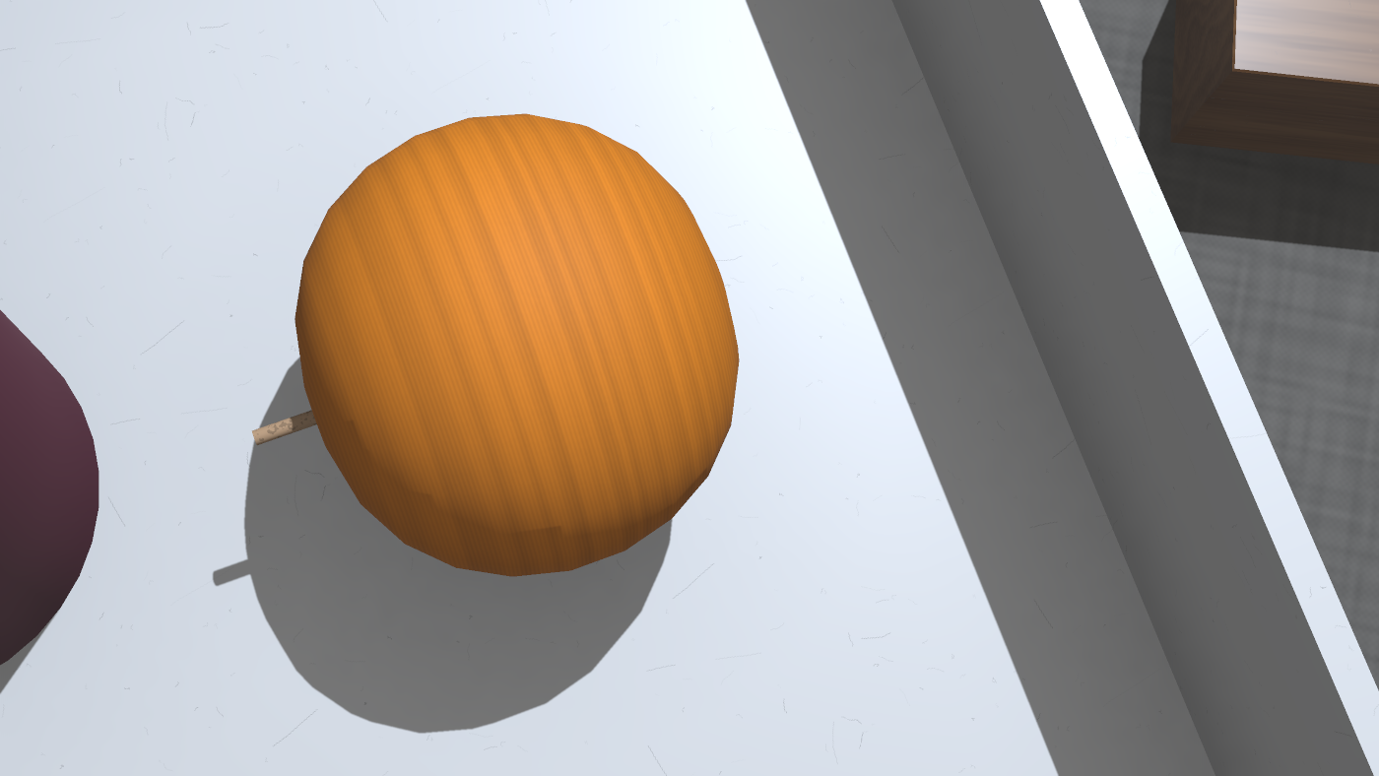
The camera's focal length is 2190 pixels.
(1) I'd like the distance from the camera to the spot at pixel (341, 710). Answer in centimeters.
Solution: 38.0 cm
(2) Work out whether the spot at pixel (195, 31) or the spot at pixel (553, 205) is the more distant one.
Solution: the spot at pixel (195, 31)
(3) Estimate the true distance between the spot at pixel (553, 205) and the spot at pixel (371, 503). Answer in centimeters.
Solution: 5.6 cm
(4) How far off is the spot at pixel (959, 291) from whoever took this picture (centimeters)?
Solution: 40.4 cm
